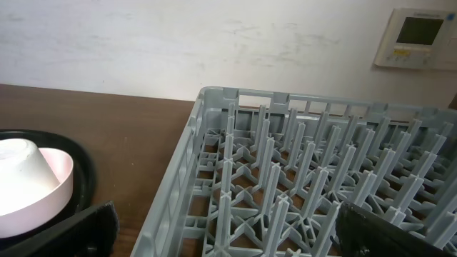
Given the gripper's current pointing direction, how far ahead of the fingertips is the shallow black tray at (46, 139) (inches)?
10.9

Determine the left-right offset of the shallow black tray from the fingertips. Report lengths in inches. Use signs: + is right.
-12.3

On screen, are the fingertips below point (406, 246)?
no

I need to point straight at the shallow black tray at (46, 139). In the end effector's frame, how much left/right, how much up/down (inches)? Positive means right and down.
(-12.3, 4.4)

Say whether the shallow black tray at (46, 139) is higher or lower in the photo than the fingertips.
higher

